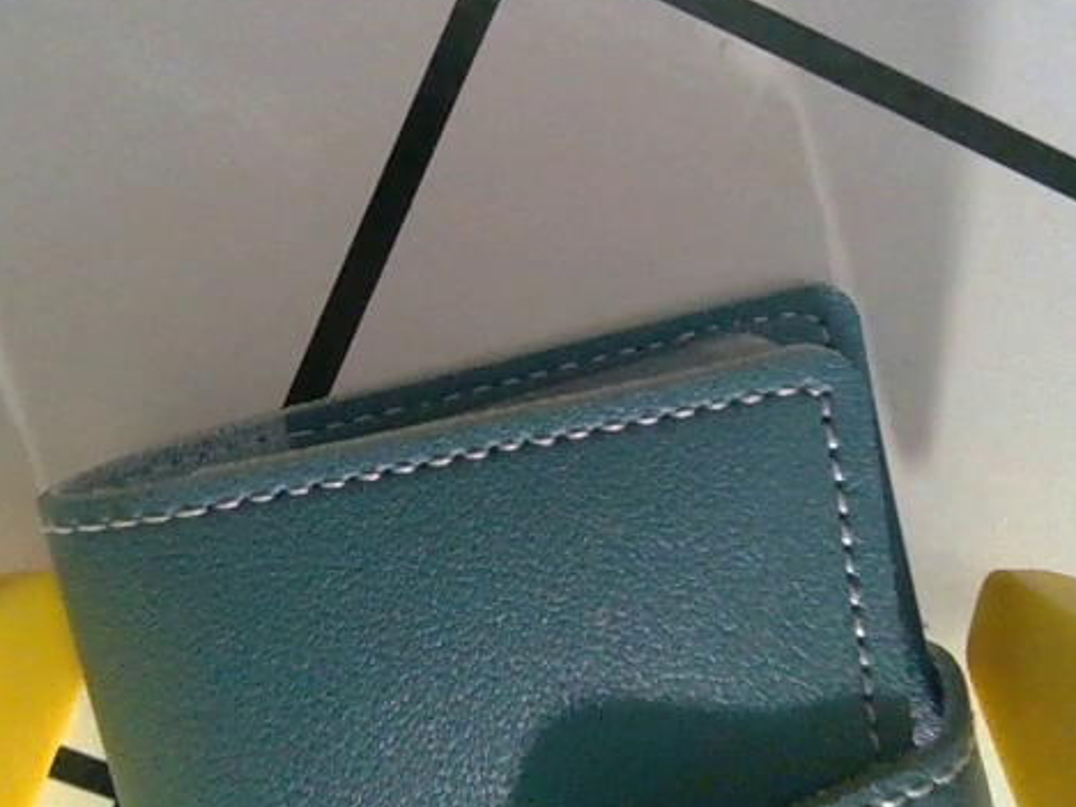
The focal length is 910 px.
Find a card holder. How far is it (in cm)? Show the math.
Position in the image: (490, 624)
Endpoints: (107, 746), (904, 553)
Size in pixels = √((904 - 107)² + (746 - 553)²) = 820 px
Real size ≈ 7.4 cm
Depth = focal length · real size / size in pixels = 910 · 7.4 / 820 = 8.2 cm
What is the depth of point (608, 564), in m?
0.079
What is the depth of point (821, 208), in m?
0.094
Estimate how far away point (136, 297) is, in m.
0.091
